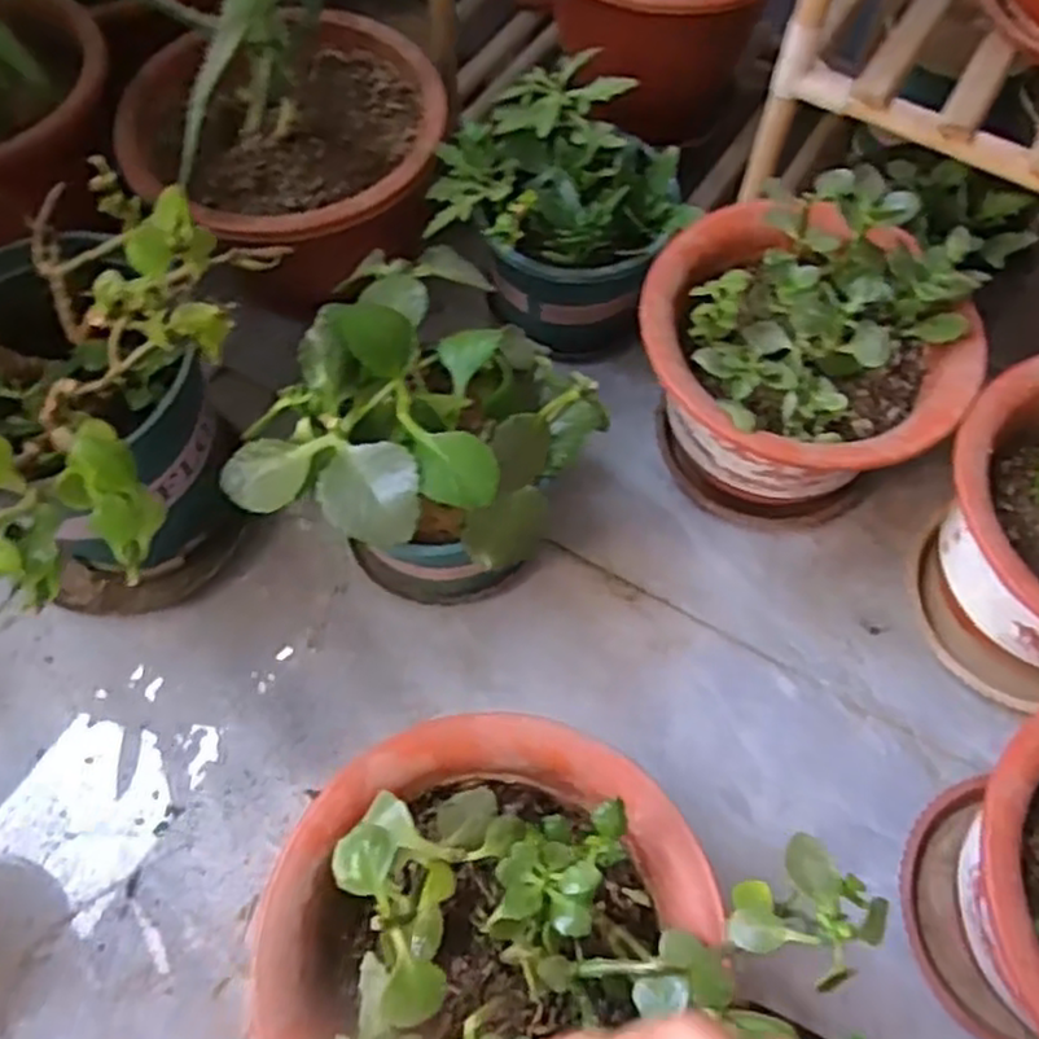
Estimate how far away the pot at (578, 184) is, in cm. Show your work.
Endpoints: (451, 136), (631, 328)
True span ~ 18.9 cm
Span in the image = sqrt((631 - 451)**2 + (328 - 136)**2) = 263 px
Focal length ~ 880 px
Depth = focal length * true span / span in the image = 880 * 18.9 / 263 = 63.2 cm
